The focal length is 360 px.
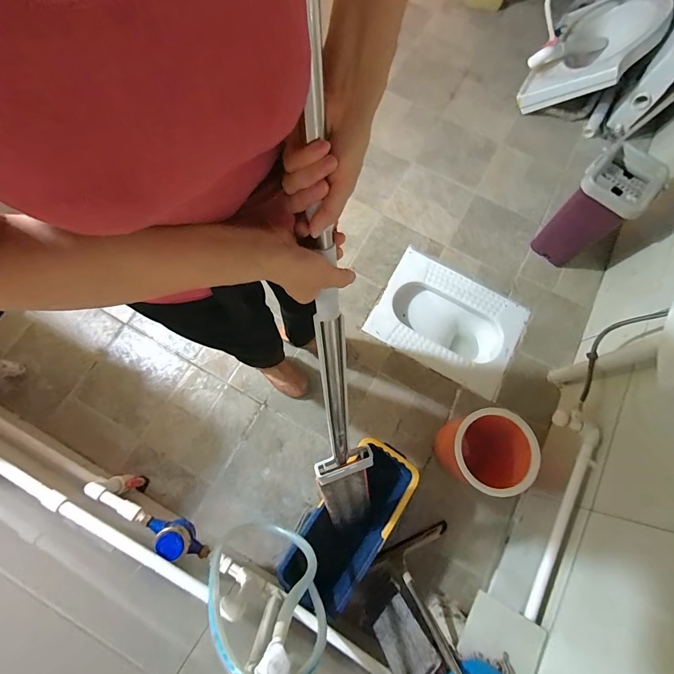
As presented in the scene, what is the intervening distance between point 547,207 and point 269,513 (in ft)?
5.032

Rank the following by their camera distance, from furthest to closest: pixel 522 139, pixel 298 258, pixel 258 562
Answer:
pixel 522 139
pixel 258 562
pixel 298 258

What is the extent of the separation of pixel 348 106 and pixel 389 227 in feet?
3.616

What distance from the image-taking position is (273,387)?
121.2 centimetres

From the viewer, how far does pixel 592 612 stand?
29.79 inches

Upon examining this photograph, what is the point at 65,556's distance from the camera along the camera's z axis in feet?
2.360

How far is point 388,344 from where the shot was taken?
1273mm

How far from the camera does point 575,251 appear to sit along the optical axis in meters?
1.346

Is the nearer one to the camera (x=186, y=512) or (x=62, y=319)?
(x=186, y=512)

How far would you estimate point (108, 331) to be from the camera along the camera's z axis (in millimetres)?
1249

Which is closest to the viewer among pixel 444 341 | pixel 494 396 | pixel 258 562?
pixel 258 562

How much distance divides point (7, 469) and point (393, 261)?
1221 mm

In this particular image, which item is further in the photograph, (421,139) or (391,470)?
(421,139)

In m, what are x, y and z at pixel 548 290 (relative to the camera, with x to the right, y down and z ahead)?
(0.771, -0.170, 1.308)

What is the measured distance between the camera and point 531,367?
1.249 meters

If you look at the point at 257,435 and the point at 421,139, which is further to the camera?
the point at 421,139

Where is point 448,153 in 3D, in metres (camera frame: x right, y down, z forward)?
(0.468, -0.772, 1.507)

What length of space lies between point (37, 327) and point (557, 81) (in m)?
2.208

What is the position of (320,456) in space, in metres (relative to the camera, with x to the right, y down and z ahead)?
(-0.053, 0.385, 1.154)

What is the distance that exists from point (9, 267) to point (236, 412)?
3.252ft

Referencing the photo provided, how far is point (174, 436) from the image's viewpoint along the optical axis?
3.765 feet

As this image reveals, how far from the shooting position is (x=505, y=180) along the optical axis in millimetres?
1506

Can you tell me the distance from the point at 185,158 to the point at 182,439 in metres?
1.100
